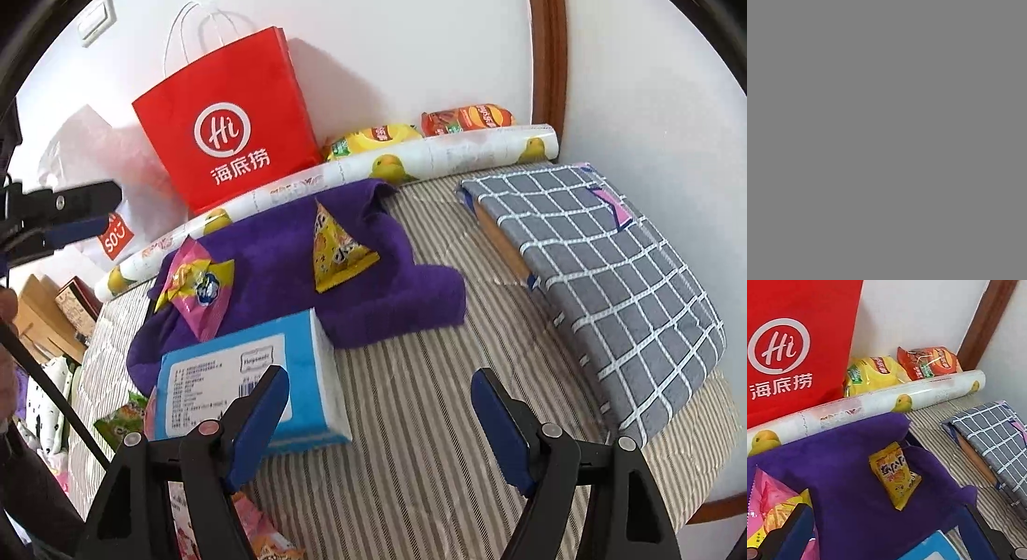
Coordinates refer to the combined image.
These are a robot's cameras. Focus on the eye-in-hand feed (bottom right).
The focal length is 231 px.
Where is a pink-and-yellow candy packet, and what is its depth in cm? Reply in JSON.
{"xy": [770, 508], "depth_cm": 21.6}
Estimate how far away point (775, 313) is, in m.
0.214
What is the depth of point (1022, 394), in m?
0.592
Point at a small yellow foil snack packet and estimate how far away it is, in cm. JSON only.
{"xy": [895, 476], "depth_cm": 31.2}
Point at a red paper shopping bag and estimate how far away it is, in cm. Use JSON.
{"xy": [774, 344], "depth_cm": 24.5}
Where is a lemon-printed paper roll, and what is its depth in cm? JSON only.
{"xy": [800, 426], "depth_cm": 31.2}
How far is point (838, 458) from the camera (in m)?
0.348
